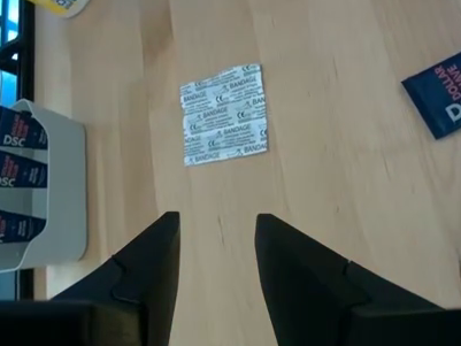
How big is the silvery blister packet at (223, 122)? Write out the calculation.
Physical span ≈ 8.5 cm
Endpoints: (217, 73), (228, 159)
Apparent span = sqrt((228 - 217)^2 + (159 - 73)^2) = 87 px
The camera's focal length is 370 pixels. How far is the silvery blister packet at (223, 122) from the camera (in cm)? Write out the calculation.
Depth = focal length * physical span / apparent span = 370 * 8.5 / 87 = 36.1 cm
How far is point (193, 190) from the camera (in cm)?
35.6
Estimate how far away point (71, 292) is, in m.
0.061
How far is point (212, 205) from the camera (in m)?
0.339
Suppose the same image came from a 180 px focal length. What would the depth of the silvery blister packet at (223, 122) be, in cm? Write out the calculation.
Depth = focal length * physical span / apparent span = 180 * 8.5 / 87 = 17.6 cm
